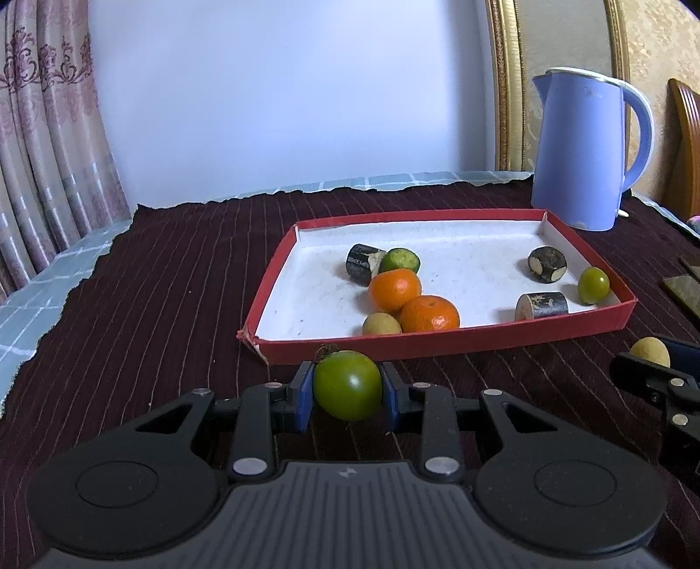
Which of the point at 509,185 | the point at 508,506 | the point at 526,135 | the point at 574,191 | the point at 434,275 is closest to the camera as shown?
the point at 508,506

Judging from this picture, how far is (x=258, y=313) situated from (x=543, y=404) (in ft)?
0.721

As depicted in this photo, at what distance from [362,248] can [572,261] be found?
0.756 ft

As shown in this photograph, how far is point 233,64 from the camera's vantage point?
706 millimetres

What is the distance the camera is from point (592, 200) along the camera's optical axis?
35.4 cm

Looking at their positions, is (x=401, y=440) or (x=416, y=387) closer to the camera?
(x=416, y=387)

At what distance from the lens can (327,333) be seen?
264 millimetres

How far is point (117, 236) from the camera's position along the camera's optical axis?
0.538 metres

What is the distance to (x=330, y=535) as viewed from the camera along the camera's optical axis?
0.043m

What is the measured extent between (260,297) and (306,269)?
0.298ft

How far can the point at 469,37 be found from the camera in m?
0.603

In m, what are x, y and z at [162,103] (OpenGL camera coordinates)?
(-0.573, 0.584, -0.771)

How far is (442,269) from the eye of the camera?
1.045ft

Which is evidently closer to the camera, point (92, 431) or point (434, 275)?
point (92, 431)

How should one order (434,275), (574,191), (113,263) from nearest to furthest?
1. (434,275)
2. (574,191)
3. (113,263)

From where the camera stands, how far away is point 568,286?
273 mm

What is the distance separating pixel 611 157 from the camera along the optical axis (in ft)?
1.050

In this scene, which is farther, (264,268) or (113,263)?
(113,263)

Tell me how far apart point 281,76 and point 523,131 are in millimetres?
633

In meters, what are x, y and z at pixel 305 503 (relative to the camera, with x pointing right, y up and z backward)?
(-0.008, -0.039, -0.051)

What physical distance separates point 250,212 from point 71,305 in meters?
0.331

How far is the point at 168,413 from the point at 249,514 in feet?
0.163

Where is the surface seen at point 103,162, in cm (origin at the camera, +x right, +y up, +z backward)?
(-86.5, 46.1, -85.8)
